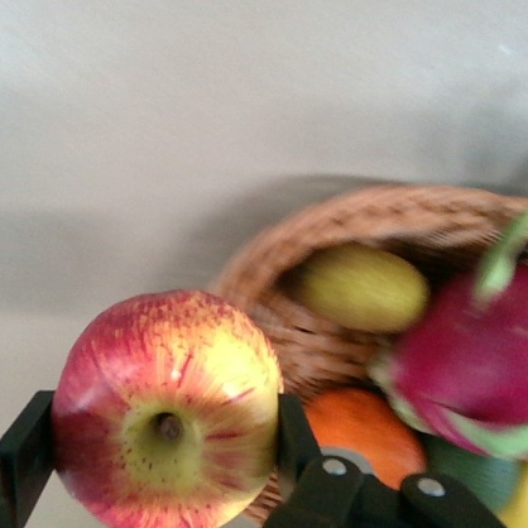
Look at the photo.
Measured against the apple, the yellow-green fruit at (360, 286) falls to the right in the image.
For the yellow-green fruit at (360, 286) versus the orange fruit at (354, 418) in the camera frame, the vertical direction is up.
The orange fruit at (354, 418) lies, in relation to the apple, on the right side of it in the image.
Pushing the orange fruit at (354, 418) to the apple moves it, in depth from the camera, closer
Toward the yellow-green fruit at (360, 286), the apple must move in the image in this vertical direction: up.
